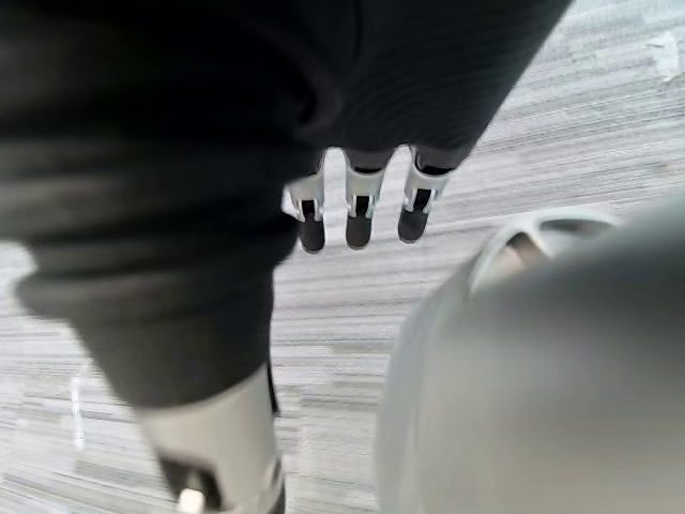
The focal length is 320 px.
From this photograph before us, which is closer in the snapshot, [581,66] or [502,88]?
[502,88]

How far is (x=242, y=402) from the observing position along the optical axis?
2.49 inches

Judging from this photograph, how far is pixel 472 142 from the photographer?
9.4 centimetres

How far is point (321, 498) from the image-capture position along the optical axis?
511 mm

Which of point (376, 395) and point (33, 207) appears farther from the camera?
point (376, 395)

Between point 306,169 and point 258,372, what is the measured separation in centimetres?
4.2

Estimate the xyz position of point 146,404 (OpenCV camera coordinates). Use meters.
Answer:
(-0.035, 0.025, 0.060)

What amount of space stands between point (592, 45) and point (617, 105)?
12.7 centimetres

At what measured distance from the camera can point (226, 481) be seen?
0.07m

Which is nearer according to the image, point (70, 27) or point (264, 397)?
point (70, 27)

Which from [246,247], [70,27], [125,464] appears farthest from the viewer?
[125,464]

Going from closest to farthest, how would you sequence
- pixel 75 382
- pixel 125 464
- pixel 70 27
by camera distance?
pixel 70 27 → pixel 125 464 → pixel 75 382

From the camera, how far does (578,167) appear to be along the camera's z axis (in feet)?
1.64

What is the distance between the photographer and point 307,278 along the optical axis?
2.047ft

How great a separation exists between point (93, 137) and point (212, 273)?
0.079 ft

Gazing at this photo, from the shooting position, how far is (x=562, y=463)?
135mm

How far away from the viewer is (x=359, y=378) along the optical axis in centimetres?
54.0

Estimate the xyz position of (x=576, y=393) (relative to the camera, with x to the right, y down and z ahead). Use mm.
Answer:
(102, 52, 136)

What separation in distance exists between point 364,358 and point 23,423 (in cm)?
93.9

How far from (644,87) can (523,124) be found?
17.7 centimetres

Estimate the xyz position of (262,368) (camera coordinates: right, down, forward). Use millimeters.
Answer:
(-15, 21, 67)

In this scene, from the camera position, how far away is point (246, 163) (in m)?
0.05

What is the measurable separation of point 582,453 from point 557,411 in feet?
0.06
